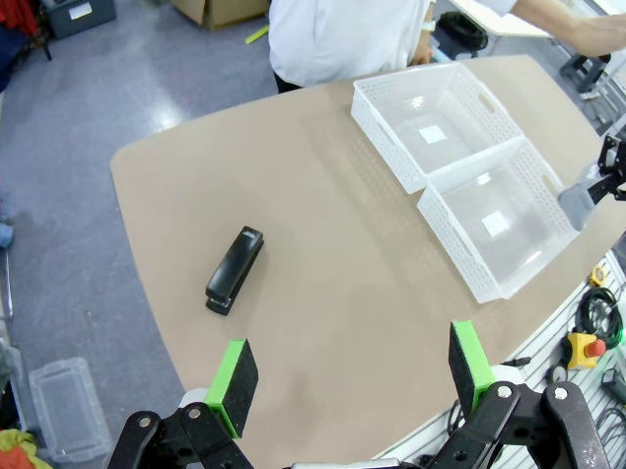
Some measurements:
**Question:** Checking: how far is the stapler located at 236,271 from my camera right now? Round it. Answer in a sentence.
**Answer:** The camera is 43cm from the stapler located at 236,271.

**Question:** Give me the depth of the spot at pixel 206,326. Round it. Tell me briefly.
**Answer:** Looks like 45cm.

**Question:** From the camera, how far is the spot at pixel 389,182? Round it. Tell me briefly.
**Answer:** 59cm.

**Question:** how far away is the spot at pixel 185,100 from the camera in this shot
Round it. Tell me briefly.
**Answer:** Roughly 178cm from the viewpoint.

